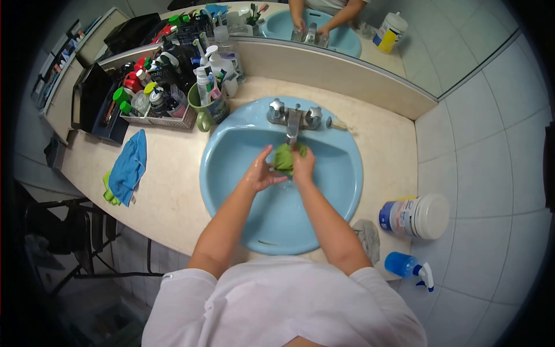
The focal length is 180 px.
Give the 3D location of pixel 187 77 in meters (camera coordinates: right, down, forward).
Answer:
(-0.306, -0.273, 0.434)

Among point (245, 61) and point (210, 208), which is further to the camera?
point (245, 61)

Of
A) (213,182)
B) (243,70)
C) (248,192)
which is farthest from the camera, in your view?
(243,70)

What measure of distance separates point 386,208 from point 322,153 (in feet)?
0.87

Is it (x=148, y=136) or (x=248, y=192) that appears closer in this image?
(x=248, y=192)

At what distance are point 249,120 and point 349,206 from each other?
377mm

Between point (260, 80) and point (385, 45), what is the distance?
2.077 feet

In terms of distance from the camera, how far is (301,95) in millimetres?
547

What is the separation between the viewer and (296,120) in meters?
0.43

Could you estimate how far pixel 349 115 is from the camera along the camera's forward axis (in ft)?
1.78

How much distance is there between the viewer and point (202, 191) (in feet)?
1.47

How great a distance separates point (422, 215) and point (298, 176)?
31.6 cm

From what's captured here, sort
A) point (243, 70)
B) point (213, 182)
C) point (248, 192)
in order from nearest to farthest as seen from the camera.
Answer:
point (248, 192) → point (213, 182) → point (243, 70)

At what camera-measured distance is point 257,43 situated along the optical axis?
407mm

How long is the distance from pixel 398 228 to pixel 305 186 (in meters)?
0.27

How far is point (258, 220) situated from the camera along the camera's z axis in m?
0.50

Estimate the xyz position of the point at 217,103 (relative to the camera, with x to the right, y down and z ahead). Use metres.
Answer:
(-0.179, -0.165, 0.418)

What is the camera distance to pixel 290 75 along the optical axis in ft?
1.74

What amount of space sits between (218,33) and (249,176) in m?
0.39

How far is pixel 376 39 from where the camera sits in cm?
61.2

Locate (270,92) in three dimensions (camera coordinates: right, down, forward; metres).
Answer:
(-0.054, -0.242, 0.542)

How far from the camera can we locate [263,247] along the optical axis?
0.43m

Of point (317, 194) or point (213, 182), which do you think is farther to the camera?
point (213, 182)
